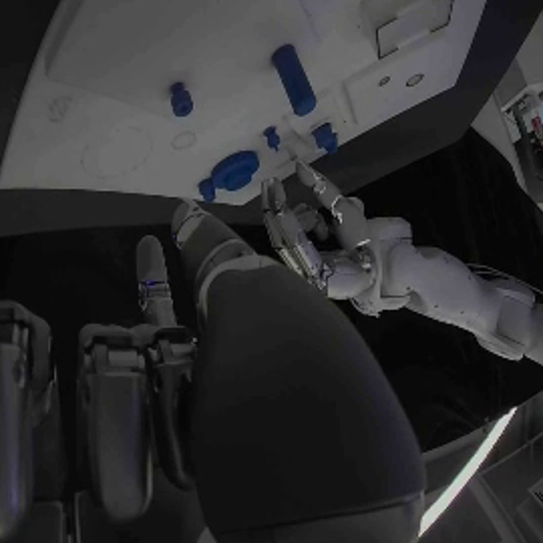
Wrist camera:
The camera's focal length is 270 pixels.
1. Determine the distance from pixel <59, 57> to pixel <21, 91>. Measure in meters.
0.051 metres
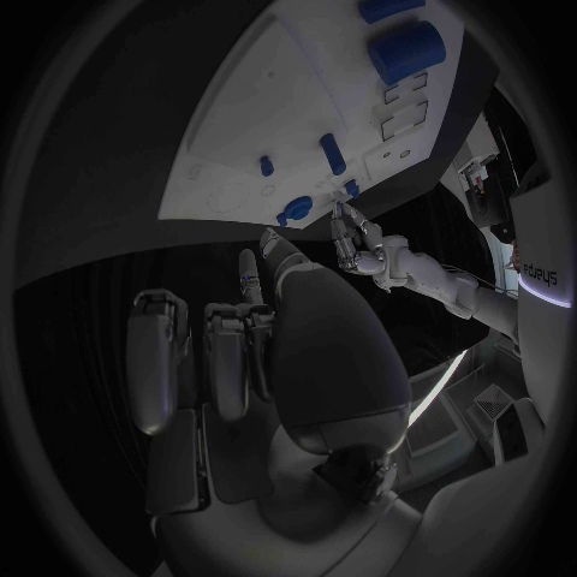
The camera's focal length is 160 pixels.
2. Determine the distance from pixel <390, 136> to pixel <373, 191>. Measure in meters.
0.267 metres
